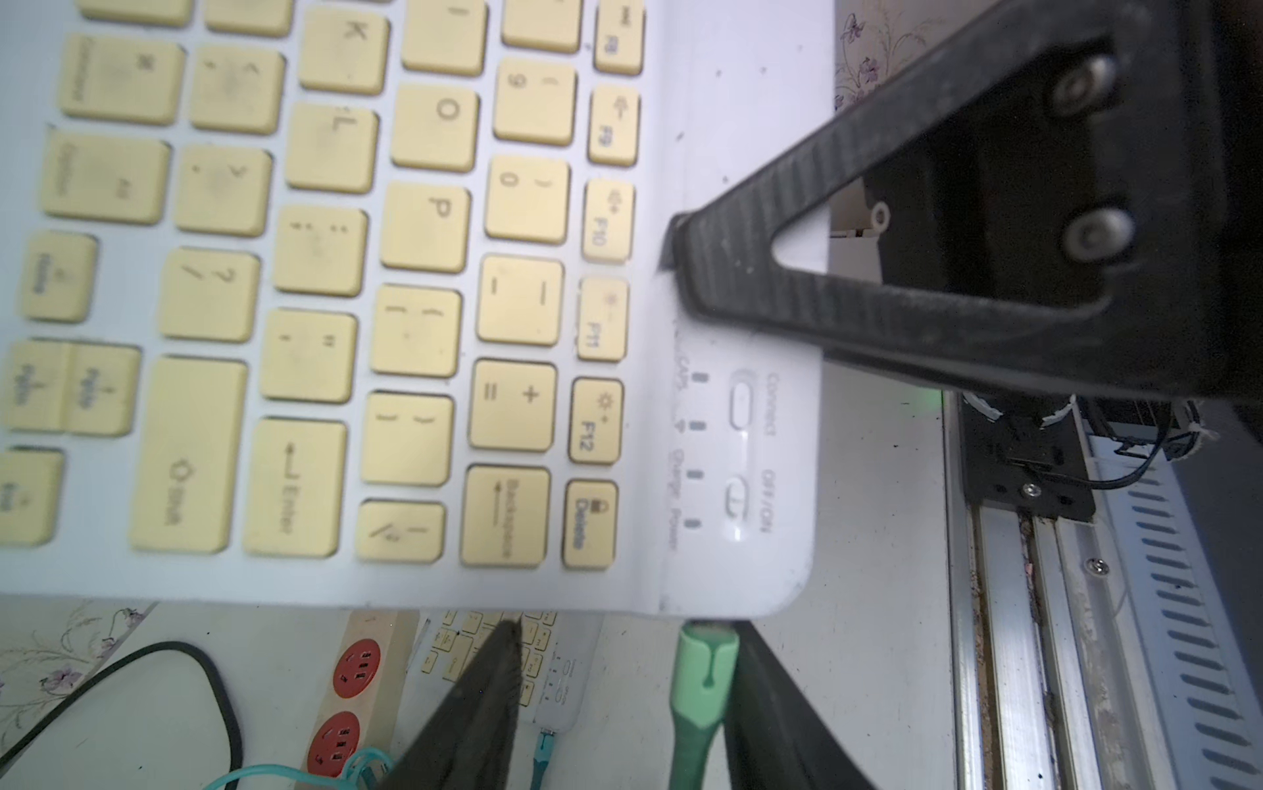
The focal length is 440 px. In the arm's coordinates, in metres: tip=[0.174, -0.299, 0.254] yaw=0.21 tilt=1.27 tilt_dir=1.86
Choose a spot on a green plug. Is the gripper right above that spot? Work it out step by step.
Green plug: pixel (706, 661)
Where the gripper would land: (625, 639)
Error right in the picture ≈ 0.018 m
Error up in the picture ≈ -0.010 m
Picture right, in the arm's axes = (cos(yaw), sin(yaw)) = (cos(0.21), sin(0.21)) = (0.978, 0.208)
Picture up, in the arm's axes = (-sin(yaw), cos(yaw)) = (-0.208, 0.978)
Move = error right × picture right + error up × picture up = 0.018 × (0.978, 0.208) + (-0.010) × (-0.208, 0.978) = (0.020, -0.006) m
New position = tip + move = (0.174, -0.299) + (0.020, -0.006) = (0.194, -0.305) m
Distance to move = √(0.020² + (-0.006)²) = 0.021 m
Lined up (within 0.02 m)? 0.021 ≥ 0.02, so no
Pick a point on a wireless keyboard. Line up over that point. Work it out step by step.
Wireless keyboard: pixel (327, 288)
Where the gripper would land: (625, 639)
Error right in the picture ≈ -0.030 m
Error up in the picture ≈ 0.031 m
Picture right, in the arm's axes = (cos(yaw), sin(yaw)) = (cos(0.21), sin(0.21)) = (0.978, 0.208)
Picture up, in the arm's axes = (-sin(yaw), cos(yaw)) = (-0.208, 0.978)
Move = error right × picture right + error up × picture up = -0.030 × (0.978, 0.208) + 0.031 × (-0.208, 0.978) = (-0.036, 0.024) m
New position = tip + move = (0.174, -0.299) + (-0.036, 0.024) = (0.138, -0.275) m
Distance to move = √((-0.036)² + 0.024²) = 0.043 m
Lined up before moving (within 0.02 m)? 0.043 ≥ 0.02, so no
